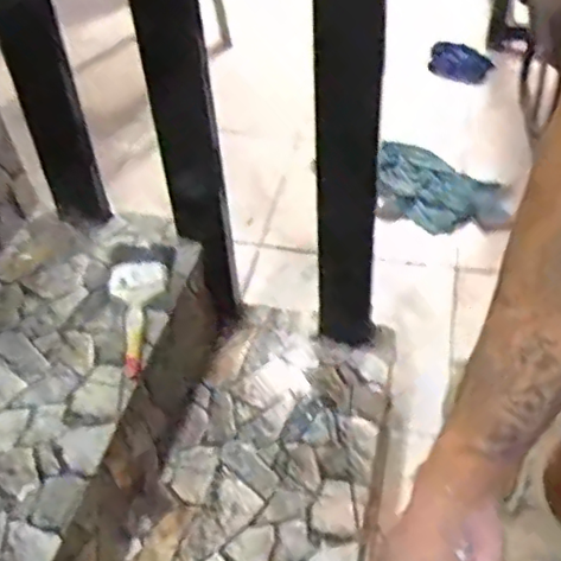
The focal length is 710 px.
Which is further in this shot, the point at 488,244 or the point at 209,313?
the point at 488,244

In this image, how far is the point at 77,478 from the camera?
2.420ft

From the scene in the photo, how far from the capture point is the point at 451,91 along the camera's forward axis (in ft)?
6.465

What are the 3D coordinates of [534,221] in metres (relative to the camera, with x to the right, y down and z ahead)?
(0.142, -0.033, 0.399)

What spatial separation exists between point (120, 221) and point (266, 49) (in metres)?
0.655

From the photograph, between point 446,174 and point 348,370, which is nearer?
point 348,370

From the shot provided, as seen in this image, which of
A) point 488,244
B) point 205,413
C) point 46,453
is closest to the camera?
point 46,453

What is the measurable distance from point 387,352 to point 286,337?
6.05 inches

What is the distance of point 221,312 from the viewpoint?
1.114m

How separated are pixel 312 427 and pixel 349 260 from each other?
234mm

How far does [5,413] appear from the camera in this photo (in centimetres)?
80.8

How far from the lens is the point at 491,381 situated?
16.72 inches

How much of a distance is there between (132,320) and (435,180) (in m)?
0.895

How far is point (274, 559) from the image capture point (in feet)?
2.746

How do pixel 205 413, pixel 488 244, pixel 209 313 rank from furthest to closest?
pixel 488 244 > pixel 209 313 > pixel 205 413

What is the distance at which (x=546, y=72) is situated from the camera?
168.4 centimetres

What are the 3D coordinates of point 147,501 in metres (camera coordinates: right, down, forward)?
(-0.165, 0.275, 0.892)

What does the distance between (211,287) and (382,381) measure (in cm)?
29.7

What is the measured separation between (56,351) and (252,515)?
12.30 inches

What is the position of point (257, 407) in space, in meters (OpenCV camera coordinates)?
(-0.031, 0.176, 0.994)

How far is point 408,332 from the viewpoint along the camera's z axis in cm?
140.2

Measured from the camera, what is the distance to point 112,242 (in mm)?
1010

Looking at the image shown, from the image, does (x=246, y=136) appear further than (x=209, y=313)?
Yes
